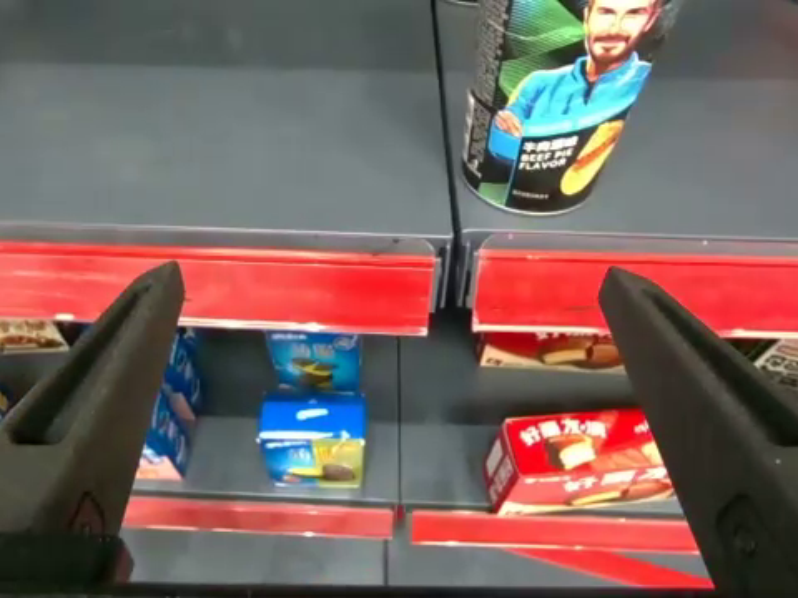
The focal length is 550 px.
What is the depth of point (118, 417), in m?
0.090
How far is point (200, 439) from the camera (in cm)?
59.5
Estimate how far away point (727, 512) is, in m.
0.083
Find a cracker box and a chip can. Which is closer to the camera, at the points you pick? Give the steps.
Cracker box: at (571, 459), depth ≈ 49.0 cm
Chip can: at (564, 49), depth ≈ 20.2 cm
Compare the depths: 20.2 < 49.0
Answer: chip can
